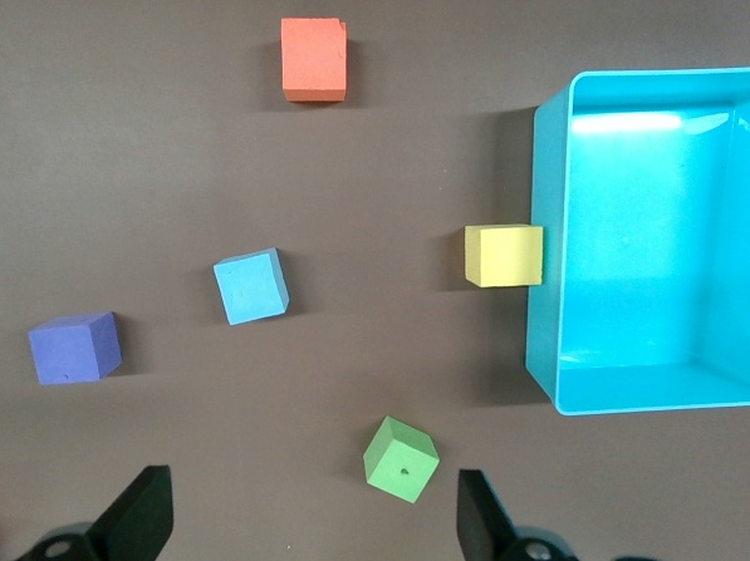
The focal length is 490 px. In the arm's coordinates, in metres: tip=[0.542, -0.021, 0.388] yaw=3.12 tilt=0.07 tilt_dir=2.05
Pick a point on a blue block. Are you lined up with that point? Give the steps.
Blue block: at (251, 283)
Going straight down, the gripper lands at: (326, 295)
Offset right in the image: about -0.073 m
Offset up in the image: about 0.023 m
Image right, in the arm's axes = (cos(yaw), sin(yaw)) = (cos(3.12), sin(3.12)) = (-1.000, 0.022)
Image up, in the arm's axes = (-sin(yaw), cos(yaw)) = (-0.022, -1.000)
Move = offset right * image right + offset up * image up = -0.073 * (-1.000, 0.022) + 0.023 * (-0.022, -1.000) = (0.072, -0.025) m
New position = tip + move = (0.542, -0.021) + (0.072, -0.025) = (0.614, -0.046) m
Distance to move = sqrt(0.072^2 + (-0.025)^2) = 0.076 m
Lined up (within 0.02 m)? 0.076 >= 0.02, so no
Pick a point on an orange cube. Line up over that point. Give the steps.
Orange cube: at (313, 43)
Going straight down, the gripper lands at: (326, 295)
Offset right in the image: about -0.007 m
Offset up in the image: about 0.244 m
Image right, in the arm's axes = (cos(yaw), sin(yaw)) = (cos(3.12), sin(3.12)) = (-1.000, 0.022)
Image up, in the arm's axes = (-sin(yaw), cos(yaw)) = (-0.022, -1.000)
Move = offset right * image right + offset up * image up = -0.007 * (-1.000, 0.022) + 0.244 * (-0.022, -1.000) = (0.002, -0.244) m
New position = tip + move = (0.542, -0.021) + (0.002, -0.244) = (0.544, -0.265) m
Distance to move = sqrt(0.002^2 + (-0.244)^2) = 0.244 m
Lined up already (within 0.02 m)? 0.244 >= 0.02, so no
